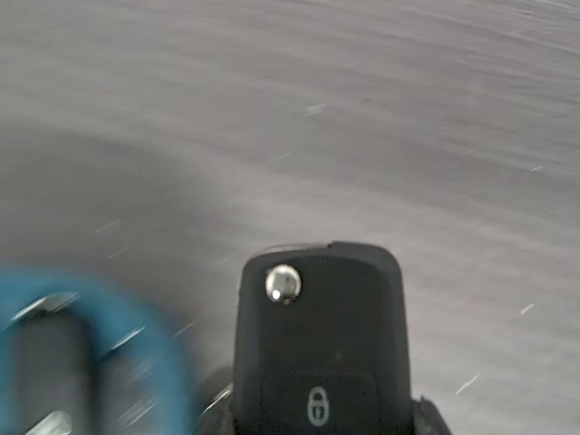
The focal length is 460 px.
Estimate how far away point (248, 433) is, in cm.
7.6
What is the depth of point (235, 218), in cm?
22.3
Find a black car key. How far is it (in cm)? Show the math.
Pixel: (323, 383)
Opposite edges: (231, 405), (411, 405)
Span in the image = 411 - 231 = 180 px
Real span ≈ 3.1 cm
Depth = focal length × real span / span in the image = 460 × 3.1 / 180 = 7.9 cm
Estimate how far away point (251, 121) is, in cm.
23.2
